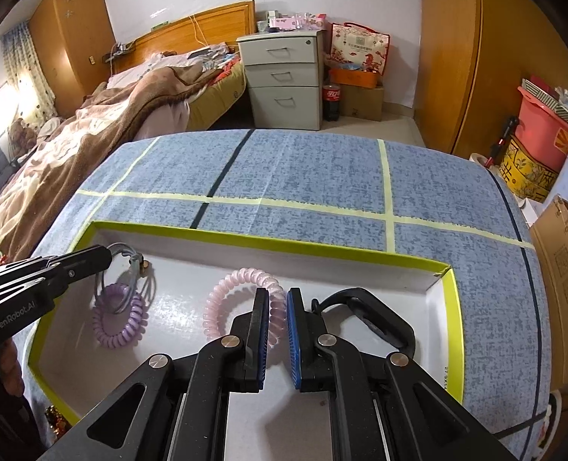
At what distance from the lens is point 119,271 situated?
0.518ft

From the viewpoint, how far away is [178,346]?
0.120 meters

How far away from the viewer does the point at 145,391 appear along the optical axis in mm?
47

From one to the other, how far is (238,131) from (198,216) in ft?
0.465

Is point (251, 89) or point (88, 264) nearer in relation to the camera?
point (88, 264)

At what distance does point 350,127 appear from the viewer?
1.235m

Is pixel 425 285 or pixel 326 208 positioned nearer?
pixel 425 285

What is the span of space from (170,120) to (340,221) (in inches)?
28.62

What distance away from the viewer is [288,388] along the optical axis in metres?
0.103

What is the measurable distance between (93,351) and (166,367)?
12.7cm

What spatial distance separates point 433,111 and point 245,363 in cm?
128.1

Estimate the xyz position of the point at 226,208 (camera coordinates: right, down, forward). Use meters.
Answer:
(-0.048, -0.018, 0.190)

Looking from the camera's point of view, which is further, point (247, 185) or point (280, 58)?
point (280, 58)

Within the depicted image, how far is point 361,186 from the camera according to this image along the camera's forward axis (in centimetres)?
19.2

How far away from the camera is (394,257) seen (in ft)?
0.380

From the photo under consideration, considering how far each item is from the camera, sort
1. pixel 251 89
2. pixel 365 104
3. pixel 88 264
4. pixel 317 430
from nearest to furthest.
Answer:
1. pixel 317 430
2. pixel 88 264
3. pixel 251 89
4. pixel 365 104

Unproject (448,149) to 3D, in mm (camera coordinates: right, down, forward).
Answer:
(683, -340, 744)

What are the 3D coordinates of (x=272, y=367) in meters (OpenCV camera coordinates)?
(-0.006, 0.075, 0.111)

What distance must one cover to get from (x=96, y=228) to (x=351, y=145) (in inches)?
10.50

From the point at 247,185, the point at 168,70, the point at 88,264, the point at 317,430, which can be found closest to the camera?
the point at 317,430

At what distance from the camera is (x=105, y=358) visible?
111 mm

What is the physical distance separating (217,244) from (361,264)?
3.40 inches

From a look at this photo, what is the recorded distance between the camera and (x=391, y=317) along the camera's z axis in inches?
4.20
